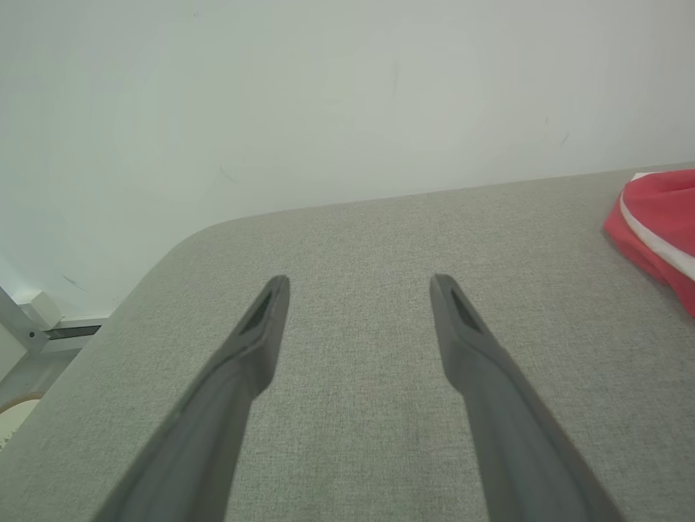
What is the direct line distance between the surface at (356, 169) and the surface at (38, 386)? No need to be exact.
800 mm.
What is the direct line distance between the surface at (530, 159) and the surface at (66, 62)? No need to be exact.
779 mm.
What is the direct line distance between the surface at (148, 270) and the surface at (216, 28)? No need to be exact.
493 mm.
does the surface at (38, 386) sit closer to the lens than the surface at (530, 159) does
Nope.
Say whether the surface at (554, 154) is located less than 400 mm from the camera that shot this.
Nope.
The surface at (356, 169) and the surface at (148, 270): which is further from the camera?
The surface at (148, 270).
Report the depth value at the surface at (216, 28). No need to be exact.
524 mm.
